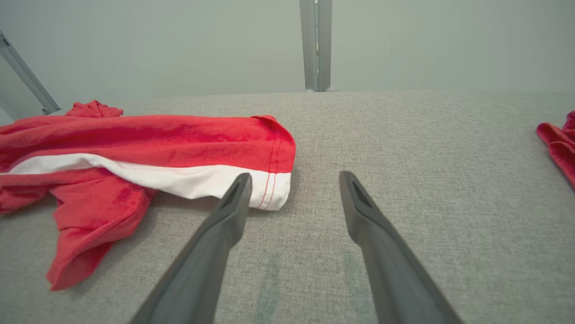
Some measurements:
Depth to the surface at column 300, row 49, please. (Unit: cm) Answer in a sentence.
From the lens, the surface at column 300, row 49 is about 59.5 cm away.
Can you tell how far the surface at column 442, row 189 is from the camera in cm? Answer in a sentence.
The surface at column 442, row 189 lies at roughly 17.2 cm from the camera.
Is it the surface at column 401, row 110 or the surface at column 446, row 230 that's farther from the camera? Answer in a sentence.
Of the surface at column 401, row 110 and the surface at column 446, row 230, the one sitting further away is the surface at column 401, row 110.
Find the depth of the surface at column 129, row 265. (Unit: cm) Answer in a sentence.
In camera coordinates, the surface at column 129, row 265 has a depth of 15.3 cm.
